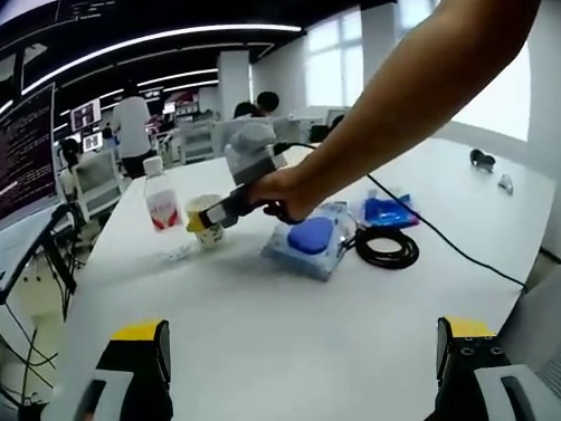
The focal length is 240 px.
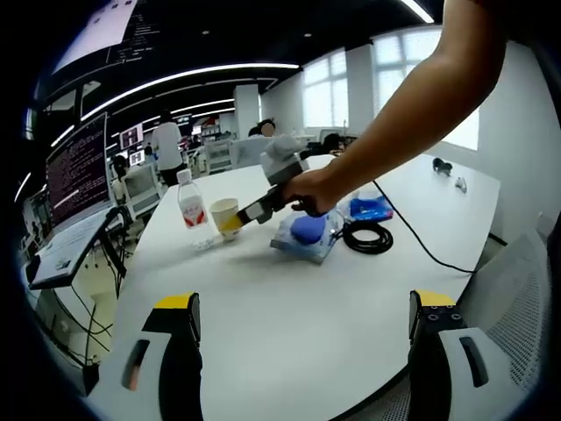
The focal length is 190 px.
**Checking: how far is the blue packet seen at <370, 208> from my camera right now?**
47.1 centimeters

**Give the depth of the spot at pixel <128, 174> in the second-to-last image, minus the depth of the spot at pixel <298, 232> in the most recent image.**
204.2 centimeters

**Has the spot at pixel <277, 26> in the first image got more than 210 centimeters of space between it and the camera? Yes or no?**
yes

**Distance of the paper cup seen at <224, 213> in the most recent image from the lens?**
36.8 centimeters

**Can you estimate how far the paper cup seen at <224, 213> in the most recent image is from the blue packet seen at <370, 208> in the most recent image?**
36.1 centimeters

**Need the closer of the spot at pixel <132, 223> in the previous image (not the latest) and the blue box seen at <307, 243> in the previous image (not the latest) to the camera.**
the blue box seen at <307, 243> in the previous image (not the latest)

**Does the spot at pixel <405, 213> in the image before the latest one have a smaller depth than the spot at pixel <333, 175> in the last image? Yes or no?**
no

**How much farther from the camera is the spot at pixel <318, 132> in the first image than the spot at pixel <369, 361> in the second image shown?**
277.7 centimeters

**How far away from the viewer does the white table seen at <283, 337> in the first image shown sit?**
23.8 centimeters

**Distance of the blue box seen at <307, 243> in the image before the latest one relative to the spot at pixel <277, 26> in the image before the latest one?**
475.7 centimeters

